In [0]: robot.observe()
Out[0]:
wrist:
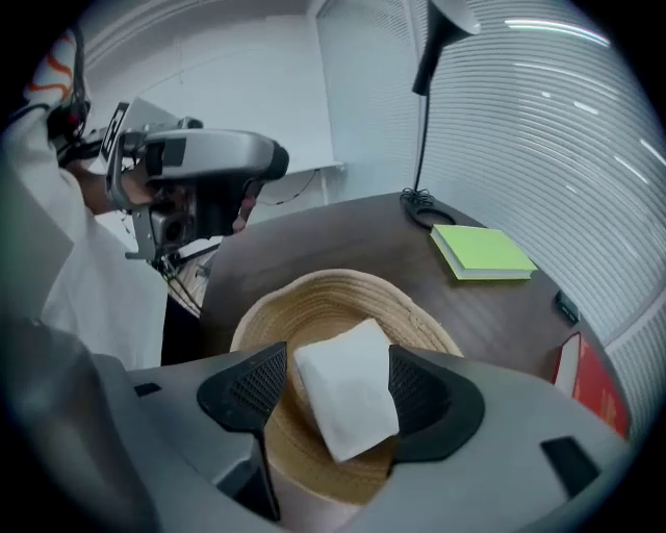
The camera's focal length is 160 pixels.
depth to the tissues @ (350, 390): 104 millimetres
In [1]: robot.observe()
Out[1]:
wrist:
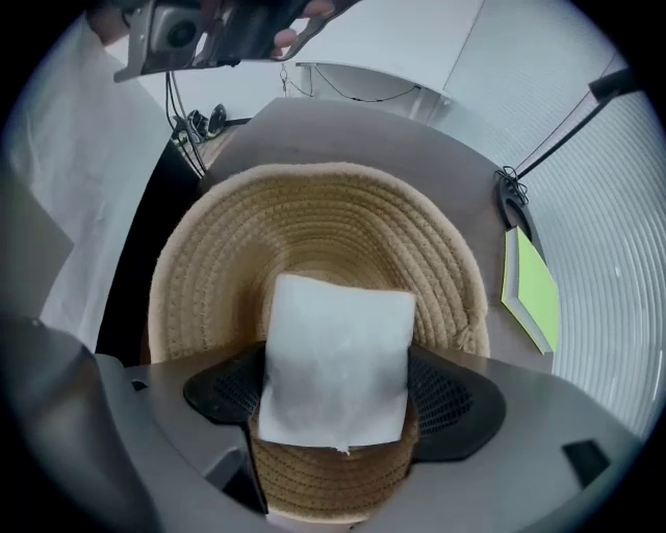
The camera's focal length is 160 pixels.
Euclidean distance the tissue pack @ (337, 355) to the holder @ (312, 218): 90 millimetres
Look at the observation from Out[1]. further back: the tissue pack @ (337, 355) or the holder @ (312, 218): The holder
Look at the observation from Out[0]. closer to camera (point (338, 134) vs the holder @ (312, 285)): The holder @ (312, 285)
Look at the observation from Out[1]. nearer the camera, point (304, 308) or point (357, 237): Point (304, 308)
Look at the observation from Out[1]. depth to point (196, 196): 165 millimetres
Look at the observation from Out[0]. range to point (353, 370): 116 millimetres
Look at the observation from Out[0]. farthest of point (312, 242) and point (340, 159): Point (340, 159)
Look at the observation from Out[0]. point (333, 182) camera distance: 1555 millimetres
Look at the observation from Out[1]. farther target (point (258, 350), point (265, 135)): Point (265, 135)
